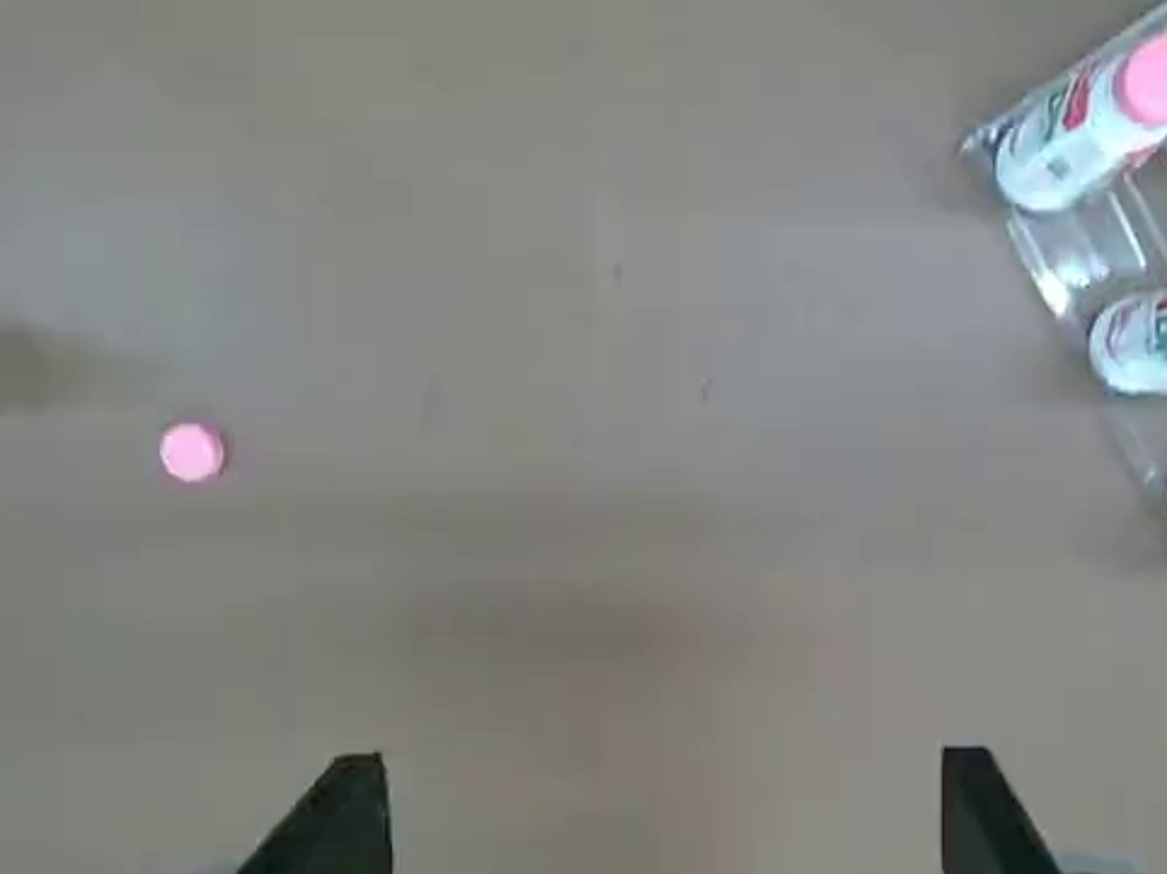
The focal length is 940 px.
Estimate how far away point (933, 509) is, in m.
0.66
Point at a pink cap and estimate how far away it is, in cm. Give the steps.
Location: (1160, 85)
Edge pixels: (1159, 37), (1159, 124)
Size in the image = 124 - 37 = 87 px
Physical size ~ 4.1 cm
Distance = focal length * physical size / size in the image = 940 * 4.1 / 87 = 44.3 cm
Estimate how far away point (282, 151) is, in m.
0.65
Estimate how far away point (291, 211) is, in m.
0.66
